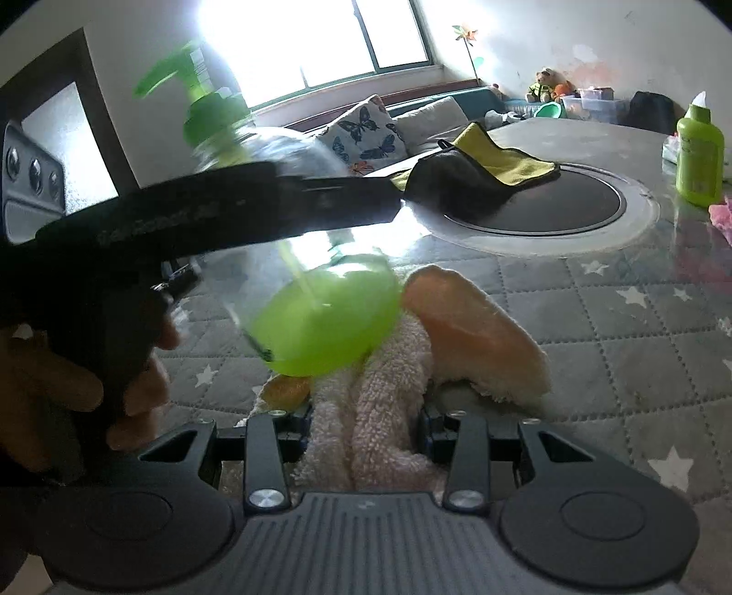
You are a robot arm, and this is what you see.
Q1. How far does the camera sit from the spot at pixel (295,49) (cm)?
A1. 213.9 cm

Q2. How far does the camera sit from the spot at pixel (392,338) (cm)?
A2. 14.3 cm

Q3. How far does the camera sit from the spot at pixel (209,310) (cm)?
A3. 34.2 cm

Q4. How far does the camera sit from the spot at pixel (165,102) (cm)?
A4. 135.4 cm

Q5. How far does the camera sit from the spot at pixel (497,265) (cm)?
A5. 25.7 cm

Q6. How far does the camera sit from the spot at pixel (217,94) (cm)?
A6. 10.9 cm

